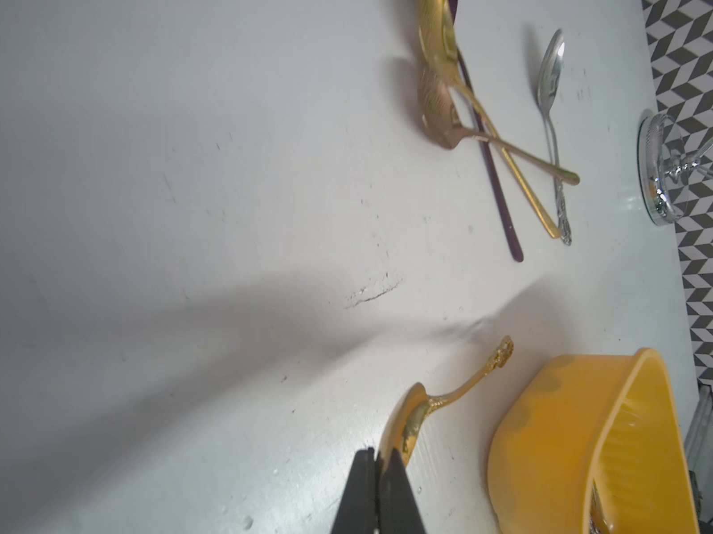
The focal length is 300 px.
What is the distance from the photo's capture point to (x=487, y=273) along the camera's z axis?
0.222 metres

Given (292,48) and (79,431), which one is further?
(292,48)

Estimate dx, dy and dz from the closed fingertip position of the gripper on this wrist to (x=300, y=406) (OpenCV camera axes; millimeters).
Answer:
(-26, 5, 43)

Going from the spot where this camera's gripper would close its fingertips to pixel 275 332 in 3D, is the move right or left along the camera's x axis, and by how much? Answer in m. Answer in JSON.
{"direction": "left", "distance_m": 0.036}

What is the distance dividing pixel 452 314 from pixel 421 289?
32mm

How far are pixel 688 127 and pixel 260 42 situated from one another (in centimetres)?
67.2

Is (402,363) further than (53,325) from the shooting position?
Yes

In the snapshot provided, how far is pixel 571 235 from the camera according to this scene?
30.2cm

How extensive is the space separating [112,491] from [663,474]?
14.47 inches

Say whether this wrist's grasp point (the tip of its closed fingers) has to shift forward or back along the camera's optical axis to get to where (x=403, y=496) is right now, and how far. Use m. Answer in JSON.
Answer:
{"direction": "back", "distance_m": 0.025}

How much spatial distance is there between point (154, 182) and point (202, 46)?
6.0cm

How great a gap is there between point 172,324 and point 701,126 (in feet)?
2.422

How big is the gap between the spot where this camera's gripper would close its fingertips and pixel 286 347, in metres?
0.056

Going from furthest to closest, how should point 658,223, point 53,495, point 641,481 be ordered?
point 658,223 → point 641,481 → point 53,495

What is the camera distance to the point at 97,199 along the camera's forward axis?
0.104 meters

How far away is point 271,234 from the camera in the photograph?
13.6cm

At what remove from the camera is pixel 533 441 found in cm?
18.2

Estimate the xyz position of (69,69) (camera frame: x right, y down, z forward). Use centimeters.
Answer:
(-9.7, -6.2, 10.4)

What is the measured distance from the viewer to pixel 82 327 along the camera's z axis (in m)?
0.098

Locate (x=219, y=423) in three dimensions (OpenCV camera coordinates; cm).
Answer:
(-5.5, 5.9, 11.7)

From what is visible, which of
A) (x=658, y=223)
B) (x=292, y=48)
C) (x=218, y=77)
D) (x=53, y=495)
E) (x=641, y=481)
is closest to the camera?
(x=53, y=495)

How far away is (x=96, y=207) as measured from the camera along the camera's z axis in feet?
0.340

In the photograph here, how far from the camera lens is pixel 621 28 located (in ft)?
1.427

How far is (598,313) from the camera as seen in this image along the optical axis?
32.9 centimetres

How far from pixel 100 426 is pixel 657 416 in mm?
345

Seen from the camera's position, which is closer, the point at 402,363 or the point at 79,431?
the point at 79,431

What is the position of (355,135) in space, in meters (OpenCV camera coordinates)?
(0.000, -0.067, 0.167)
